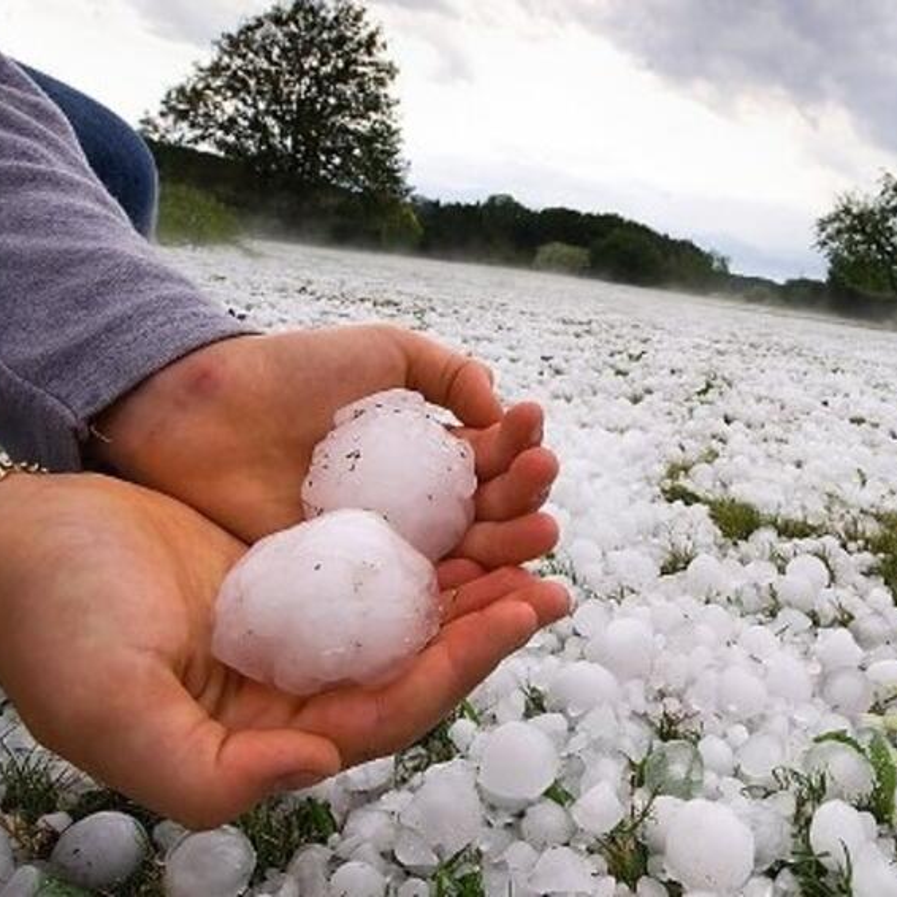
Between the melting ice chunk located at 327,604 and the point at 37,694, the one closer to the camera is the point at 37,694.
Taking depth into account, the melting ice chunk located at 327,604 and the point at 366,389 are 12.8 cm apart.
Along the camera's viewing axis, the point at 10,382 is 41.3 cm out.
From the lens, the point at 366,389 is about 46.2 cm away.
